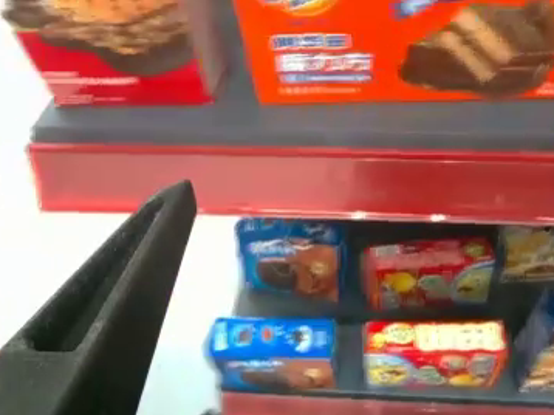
The longest measurement of the dark blue cracker box at pixel [270, 352] is around 5 inches.
The dark blue cracker box at pixel [270, 352] has a depth from the camera of 19 inches.
In this image, the depth of the red waffle box at pixel [106, 6] is roughly 8 inches.
In this image, the depth of the orange box at pixel [379, 24] is roughly 9 inches.
